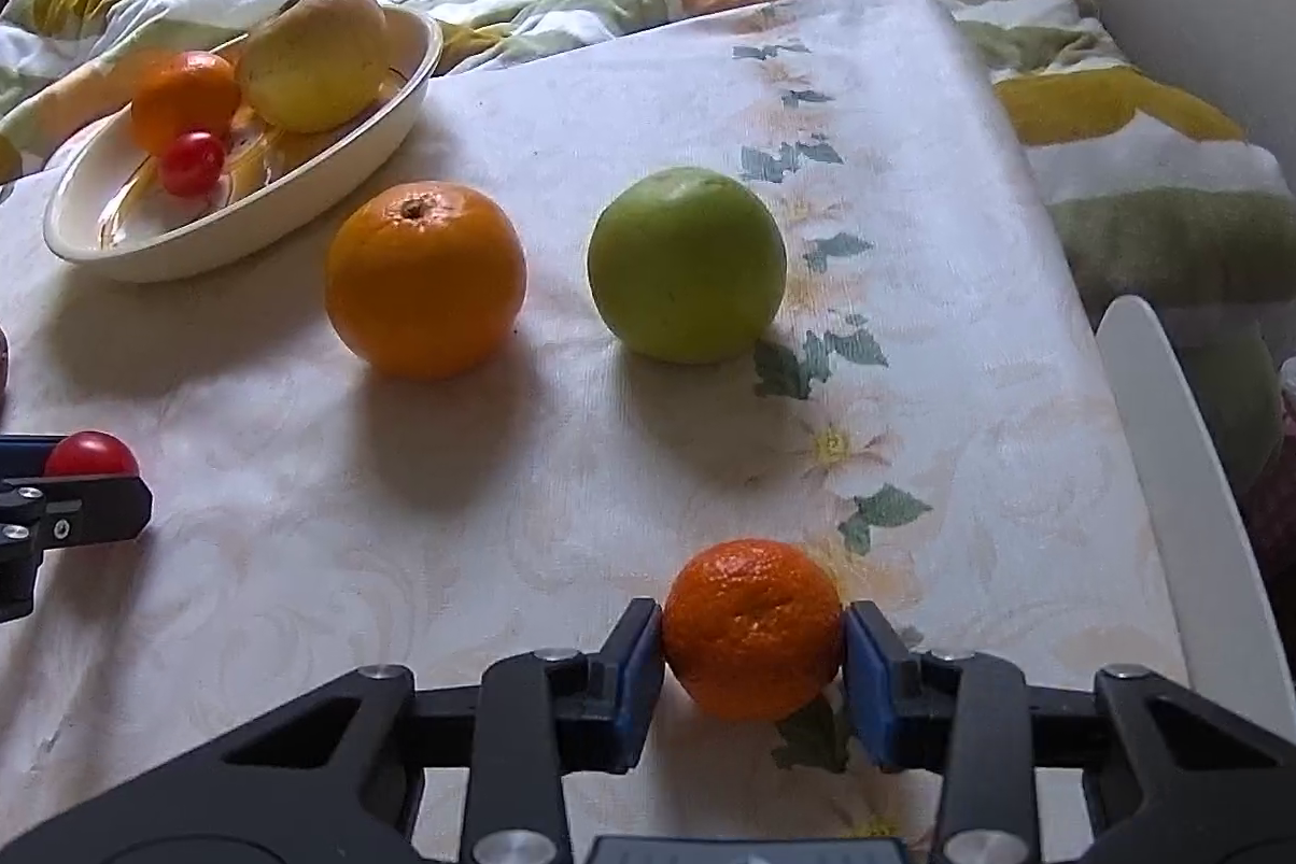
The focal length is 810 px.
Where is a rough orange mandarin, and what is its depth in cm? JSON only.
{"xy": [750, 610], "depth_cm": 12.6}
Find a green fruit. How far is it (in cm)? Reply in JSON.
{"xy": [685, 255], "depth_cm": 19.1}
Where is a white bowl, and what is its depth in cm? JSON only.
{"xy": [104, 163], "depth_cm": 27.6}
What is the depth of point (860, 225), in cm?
25.2
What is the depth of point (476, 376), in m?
0.217
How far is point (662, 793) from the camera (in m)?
0.148
